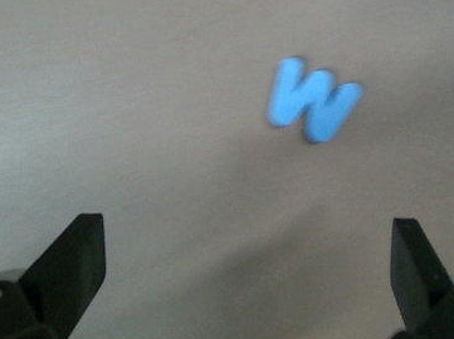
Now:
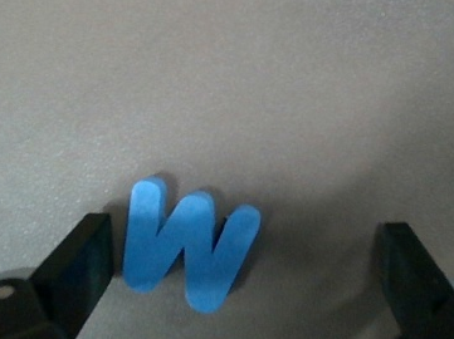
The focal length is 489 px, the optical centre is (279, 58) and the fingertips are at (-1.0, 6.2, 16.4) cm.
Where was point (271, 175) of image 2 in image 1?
[369, 65]
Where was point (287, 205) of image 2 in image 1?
[378, 86]
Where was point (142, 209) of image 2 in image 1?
[285, 75]
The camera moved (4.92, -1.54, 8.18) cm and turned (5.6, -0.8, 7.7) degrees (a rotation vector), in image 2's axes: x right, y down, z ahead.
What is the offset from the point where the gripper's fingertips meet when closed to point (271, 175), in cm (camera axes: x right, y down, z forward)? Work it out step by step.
Same point in image 1: (369, 65)
Lens distortion: small
Corrected for the turn = (369, 65) rotated by (-5.6, 0.8, -7.7) degrees = (380, 100)
Shift in x = 380 - 271 = 109 px
Pixels from centre = 380 - 279 = 101 px
Depth = (focal length × move right - pixels from centre × move ahead) / shift = (489 × 4.92 - 101 × 8.18) / 109 = (2405.88 - 826.18) / 109 = 1579.7 / 109 = 14.5 cm
Right of the camera = (x - centre x) × depth / focal length = (271 - 279) × 14.5 / 489 = -0.2 cm
Down from the camera = (y - centre y) × depth / focal length = (175 - 58) × 14.5 / 489 = 3.5 cm
Offset = (right, down, depth) - fingertips = (-0.2, 3.5, 14.5) - (-1.0, 6.2, 16.4) = (0.8, -2.7, -1.9) cm
Between the fingers? no
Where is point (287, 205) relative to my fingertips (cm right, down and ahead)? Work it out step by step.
Same point in image 1: (378, 86)
Lens distortion: small
Corrected for the turn = (378, 86) rotated by (-5.6, 0.8, -7.7) degrees = (392, 120)
Shift in x = 392 - 287 = 105 px
Pixels from centre = 392 - 279 = 113 px
Depth = (focal length × move right - pixels from centre × move ahead) / shift = (489 × 4.92 - 113 × 8.18) / 105 = (2405.88 - 924.34) / 105 = 1481.54 / 105 = 14.1 cm
Right of the camera = (x - centre x) × depth / focal length = (287 - 279) × 14.1 / 489 = 0.2 cm
Down from the camera = (y - centre y) × depth / focal length = (205 - 58) × 14.1 / 489 = 4.2 cm
Offset = (right, down, depth) - fingertips = (0.2, 4.2, 14.1) - (-1.0, 6.2, 16.4) = (1.2, -2.0, -2.3) cm
Between the fingers? no
